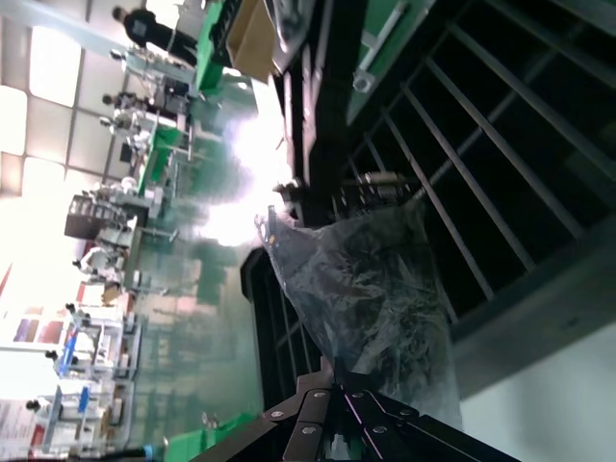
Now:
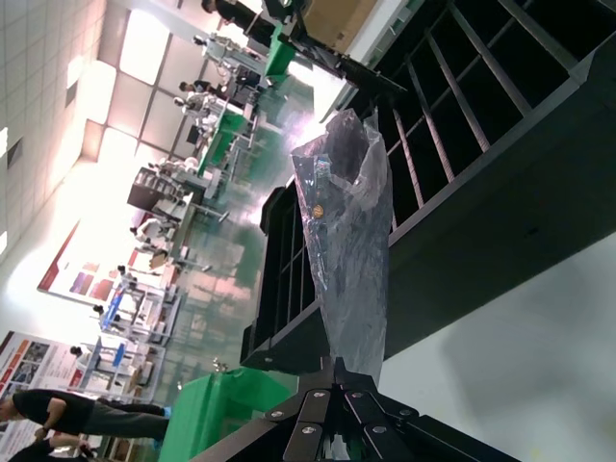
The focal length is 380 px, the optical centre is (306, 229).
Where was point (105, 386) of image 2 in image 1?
[73, 436]
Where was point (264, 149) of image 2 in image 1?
[205, 160]
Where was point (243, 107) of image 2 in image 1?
[175, 118]
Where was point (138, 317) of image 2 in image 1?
[97, 354]
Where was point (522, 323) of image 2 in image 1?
[561, 400]
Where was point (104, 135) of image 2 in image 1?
[24, 165]
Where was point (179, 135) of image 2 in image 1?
[110, 155]
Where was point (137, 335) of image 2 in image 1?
[99, 373]
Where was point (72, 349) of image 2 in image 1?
[28, 404]
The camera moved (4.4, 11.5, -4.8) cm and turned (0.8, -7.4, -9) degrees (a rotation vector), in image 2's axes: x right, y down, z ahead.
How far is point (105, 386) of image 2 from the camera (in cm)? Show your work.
Match in image 1: (73, 436)
Lens distortion: small
Without the rotation = (73, 436) rotated by (-0.8, 7.4, 9) degrees = (107, 395)
Disparity in y = 395 - 386 = 9 px, too small to triangulate
Depth by eye ~ 641.8 cm
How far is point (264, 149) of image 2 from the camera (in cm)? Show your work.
Match in image 1: (205, 160)
Lens distortion: small
Without the rotation = (205, 160) rotated by (-0.8, 7.4, 9) degrees = (267, 156)
Disparity in y = 156 - 149 = 7 px, too small to triangulate
Depth by eye ~ 553.8 cm
